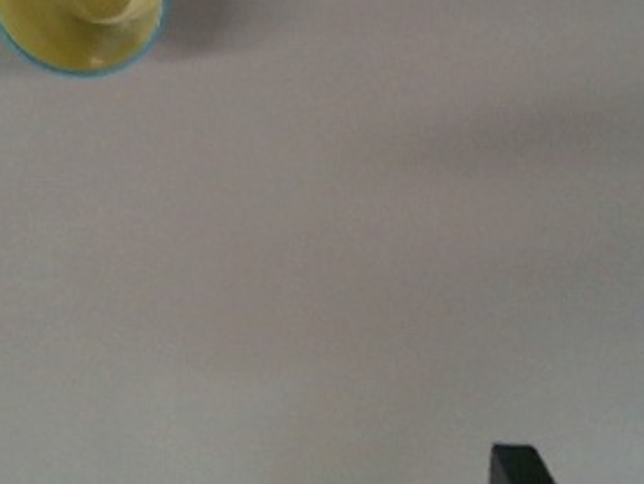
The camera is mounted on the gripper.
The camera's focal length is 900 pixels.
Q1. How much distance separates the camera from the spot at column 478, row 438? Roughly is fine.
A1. 26in

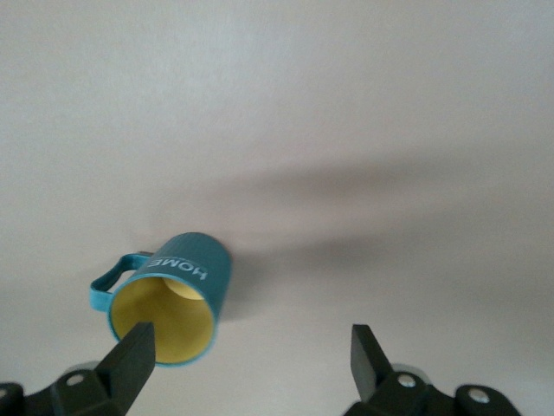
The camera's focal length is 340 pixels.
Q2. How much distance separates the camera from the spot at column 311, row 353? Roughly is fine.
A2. 14in

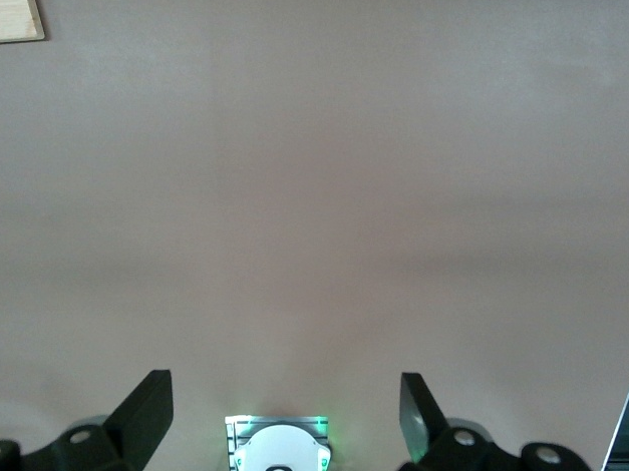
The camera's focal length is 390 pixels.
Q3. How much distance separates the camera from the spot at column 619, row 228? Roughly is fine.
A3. 25in

